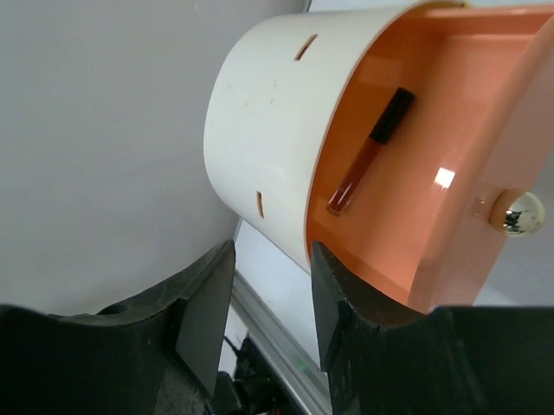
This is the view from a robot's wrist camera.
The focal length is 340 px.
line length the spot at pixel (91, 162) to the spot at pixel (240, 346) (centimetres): 43.9
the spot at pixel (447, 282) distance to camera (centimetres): 16.8
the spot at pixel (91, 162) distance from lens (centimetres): 56.0
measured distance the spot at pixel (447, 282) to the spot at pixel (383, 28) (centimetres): 14.3
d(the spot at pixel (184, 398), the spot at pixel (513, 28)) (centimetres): 21.5
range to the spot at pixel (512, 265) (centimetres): 33.5
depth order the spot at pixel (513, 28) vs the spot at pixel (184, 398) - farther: spot at pixel (513, 28)
